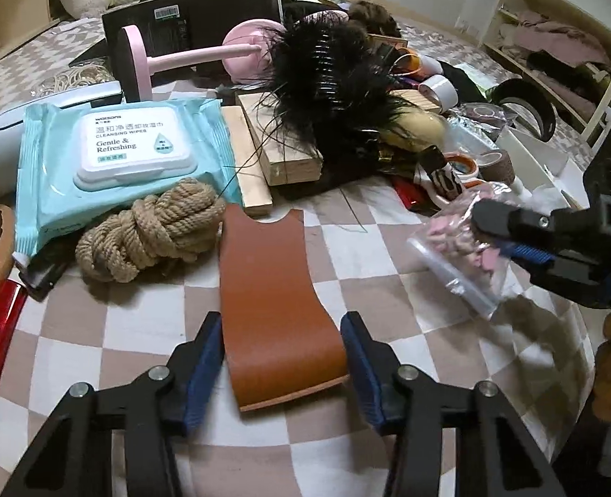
- Less than 1.9 centimeters from the camera: is that where point (x=134, y=458) is?
= no
- From where this photo was taken, how far away is point (x=481, y=56), in cm? Leave out the unit.
= 91
- Which is at a greater distance from the camera, point (x=171, y=213) or point (x=505, y=304)?
= point (x=505, y=304)
- which is deeper point (x=334, y=48) or point (x=284, y=437)
= point (x=334, y=48)
- I want to know how far point (x=334, y=48) is from point (x=400, y=170). Give it in cm. Leave out the unit.
= 12
